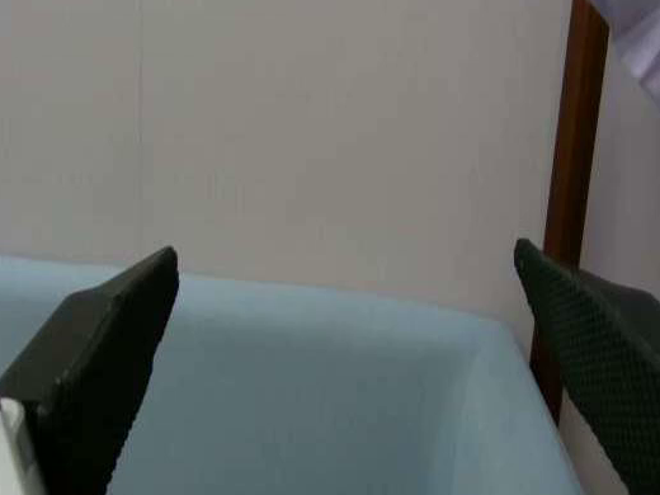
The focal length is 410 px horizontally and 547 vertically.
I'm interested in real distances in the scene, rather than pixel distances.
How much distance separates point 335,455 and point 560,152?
1.679 ft

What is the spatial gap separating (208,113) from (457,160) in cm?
41.5

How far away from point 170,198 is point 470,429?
57.4 cm

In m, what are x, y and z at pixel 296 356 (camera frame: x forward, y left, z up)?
(0.662, 0.055, -0.132)

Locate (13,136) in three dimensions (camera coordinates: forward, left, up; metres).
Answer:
(0.706, 0.564, 0.148)

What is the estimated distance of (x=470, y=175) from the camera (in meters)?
0.674

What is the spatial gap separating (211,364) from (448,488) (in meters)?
0.409

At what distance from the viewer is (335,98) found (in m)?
0.681

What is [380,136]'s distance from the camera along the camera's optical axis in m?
0.679

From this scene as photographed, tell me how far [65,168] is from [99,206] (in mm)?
80

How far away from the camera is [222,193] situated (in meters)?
0.689

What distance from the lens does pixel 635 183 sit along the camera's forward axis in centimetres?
68.1

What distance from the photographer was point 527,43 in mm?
667

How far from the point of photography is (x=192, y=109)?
69.1 cm

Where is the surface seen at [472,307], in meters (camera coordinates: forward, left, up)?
(0.680, -0.232, -0.074)

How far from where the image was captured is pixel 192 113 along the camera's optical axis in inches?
27.21

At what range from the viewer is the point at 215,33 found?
0.688 meters

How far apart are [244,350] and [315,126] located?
0.299 metres
